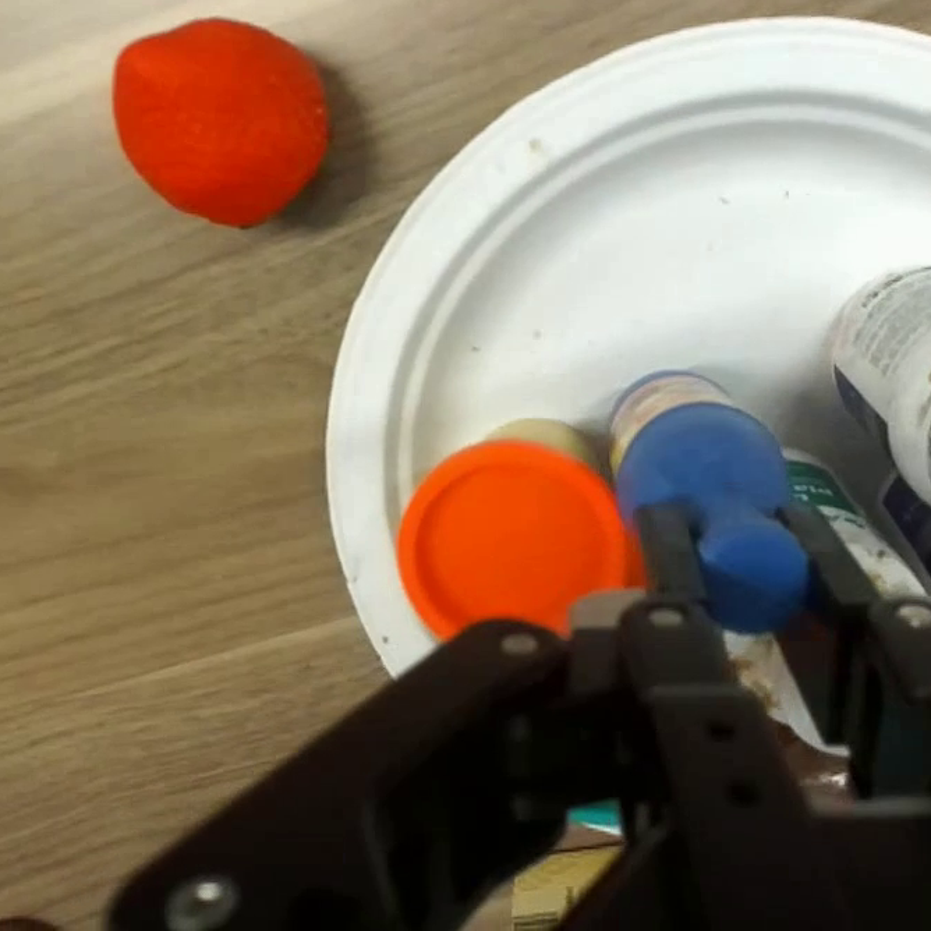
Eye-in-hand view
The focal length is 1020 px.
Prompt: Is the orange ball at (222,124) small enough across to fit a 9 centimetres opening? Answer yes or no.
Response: yes

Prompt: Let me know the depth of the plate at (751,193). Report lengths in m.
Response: Close to 0.250 metres.

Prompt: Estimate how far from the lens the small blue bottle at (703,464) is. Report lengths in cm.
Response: Estimated at 18.1 centimetres.

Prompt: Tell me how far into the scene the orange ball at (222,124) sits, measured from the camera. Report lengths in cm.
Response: Depth: 21.0 centimetres.

